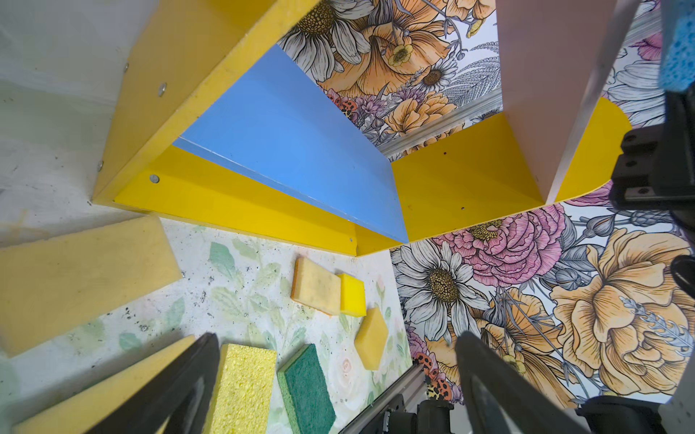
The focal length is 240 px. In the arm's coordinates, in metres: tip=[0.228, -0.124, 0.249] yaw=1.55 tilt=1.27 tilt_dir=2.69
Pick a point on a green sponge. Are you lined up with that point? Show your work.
Green sponge: at (300, 374)
Going straight down, the gripper lands at: (111, 369)
Offset right in the image ≈ 0.222 m
Offset up in the image ≈ -0.001 m
Image right, in the arm's axes = (cos(yaw), sin(yaw)) = (cos(1.55), sin(1.55)) = (0.021, 1.000)
Image up, in the arm's axes = (-sin(yaw), cos(yaw)) = (-1.000, 0.021)
Move = offset right × image right + offset up × image up = 0.222 × (0.021, 1.000) + (-0.001) × (-1.000, 0.021) = (0.006, 0.222) m
New position = tip + move = (0.228, -0.124) + (0.006, 0.222) = (0.234, 0.098) m
Length of the move = √(0.006² + 0.222²) = 0.222 m
Lined up (within 0.02 m)? 0.222 ≥ 0.02, so no
